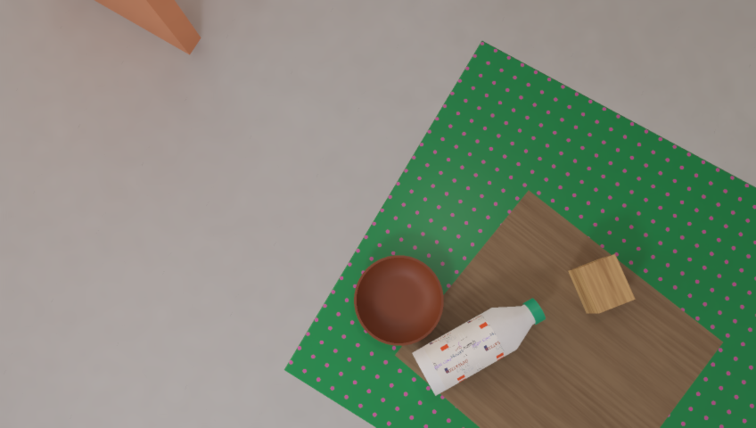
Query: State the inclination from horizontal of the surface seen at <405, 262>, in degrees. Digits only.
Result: 52
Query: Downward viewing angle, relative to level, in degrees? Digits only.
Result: 81
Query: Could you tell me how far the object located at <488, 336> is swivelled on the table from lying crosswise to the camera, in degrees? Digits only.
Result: 29
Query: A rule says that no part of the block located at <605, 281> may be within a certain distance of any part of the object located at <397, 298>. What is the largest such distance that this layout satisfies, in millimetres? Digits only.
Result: 165
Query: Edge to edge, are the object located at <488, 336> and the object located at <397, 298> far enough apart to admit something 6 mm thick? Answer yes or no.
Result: yes
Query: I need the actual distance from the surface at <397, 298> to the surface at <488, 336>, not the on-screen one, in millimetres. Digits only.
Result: 128
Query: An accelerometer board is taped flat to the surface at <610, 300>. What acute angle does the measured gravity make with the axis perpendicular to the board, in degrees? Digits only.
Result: 0
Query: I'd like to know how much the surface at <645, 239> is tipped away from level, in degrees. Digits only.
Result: 0
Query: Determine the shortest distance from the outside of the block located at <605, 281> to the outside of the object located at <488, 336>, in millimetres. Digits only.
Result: 58
